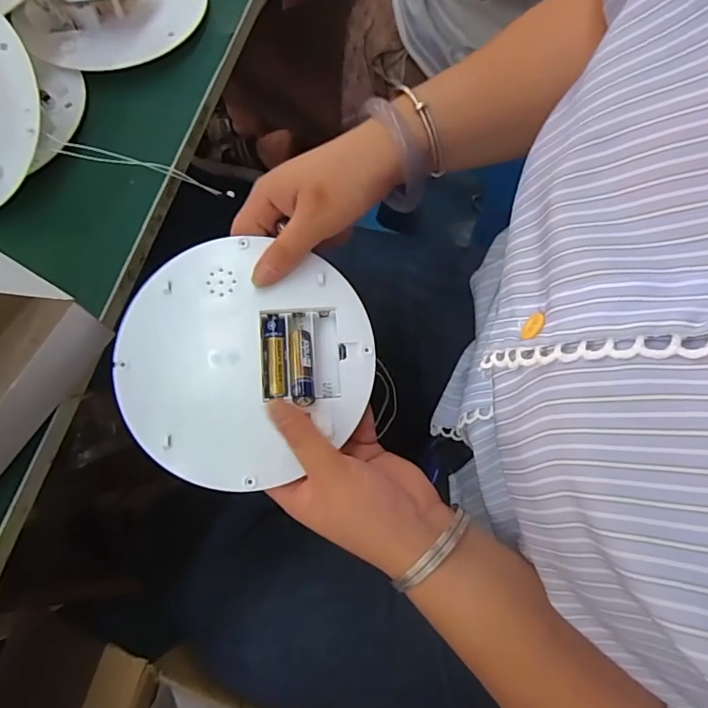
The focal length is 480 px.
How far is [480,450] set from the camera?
0.291 m

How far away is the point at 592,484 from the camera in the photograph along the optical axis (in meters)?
0.271

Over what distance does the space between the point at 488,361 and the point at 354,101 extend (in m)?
0.568

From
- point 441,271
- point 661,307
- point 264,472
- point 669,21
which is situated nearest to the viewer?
point 661,307

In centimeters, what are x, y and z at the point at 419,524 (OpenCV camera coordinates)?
(3.4, 8.9, 25.4)

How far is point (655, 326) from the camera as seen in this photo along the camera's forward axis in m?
0.156

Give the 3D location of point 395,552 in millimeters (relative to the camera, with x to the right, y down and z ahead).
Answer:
(22, 104, 255)

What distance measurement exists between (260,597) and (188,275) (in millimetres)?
257

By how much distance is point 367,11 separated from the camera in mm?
609

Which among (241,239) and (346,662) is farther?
(346,662)

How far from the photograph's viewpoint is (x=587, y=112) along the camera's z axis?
22.7cm

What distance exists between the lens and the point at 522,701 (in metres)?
0.233

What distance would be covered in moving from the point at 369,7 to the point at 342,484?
0.620 m

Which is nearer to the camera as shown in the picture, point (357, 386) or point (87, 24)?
point (357, 386)

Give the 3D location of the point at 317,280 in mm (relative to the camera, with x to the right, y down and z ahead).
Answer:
(-23, -46, 301)

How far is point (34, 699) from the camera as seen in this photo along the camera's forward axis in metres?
0.463

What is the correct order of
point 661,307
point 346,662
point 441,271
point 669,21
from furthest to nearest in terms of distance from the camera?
point 441,271
point 346,662
point 669,21
point 661,307

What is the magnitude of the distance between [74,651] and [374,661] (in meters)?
0.320

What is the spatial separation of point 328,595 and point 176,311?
0.806 ft

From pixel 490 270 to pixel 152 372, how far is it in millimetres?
246

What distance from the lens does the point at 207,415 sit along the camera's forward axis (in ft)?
0.931

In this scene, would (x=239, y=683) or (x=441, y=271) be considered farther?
(x=441, y=271)

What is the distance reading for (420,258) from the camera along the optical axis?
20.62 inches
